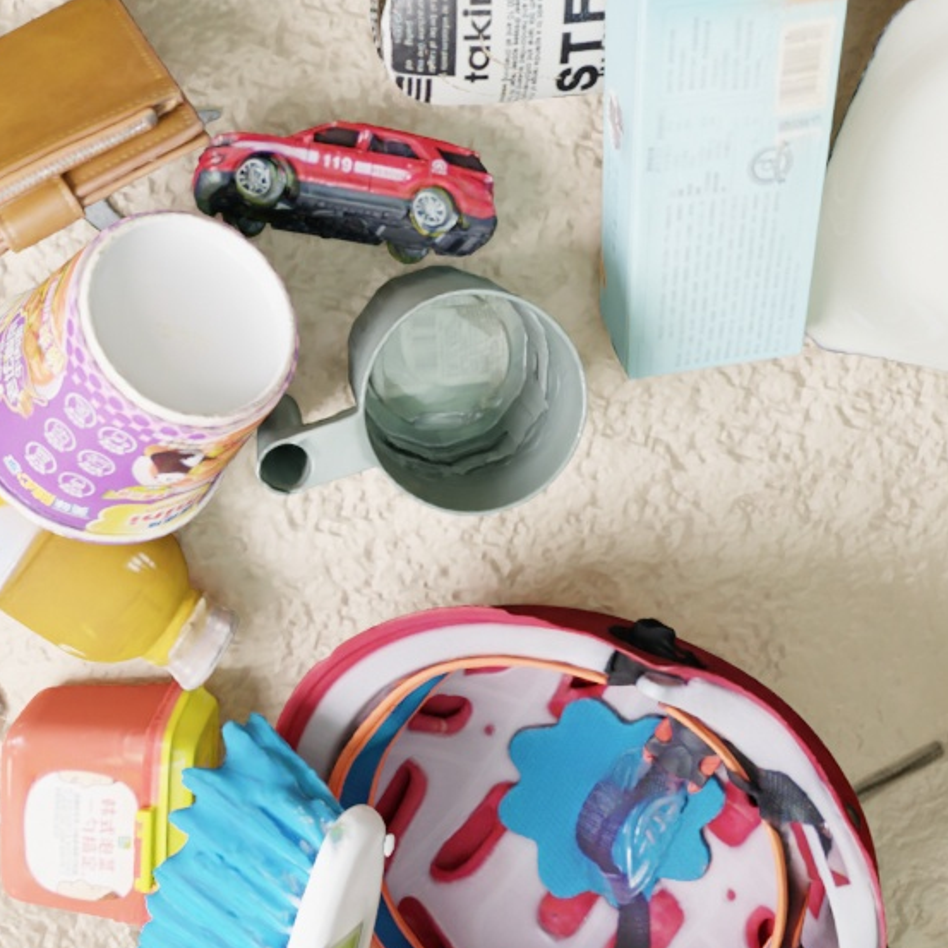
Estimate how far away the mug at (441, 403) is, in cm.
61.2
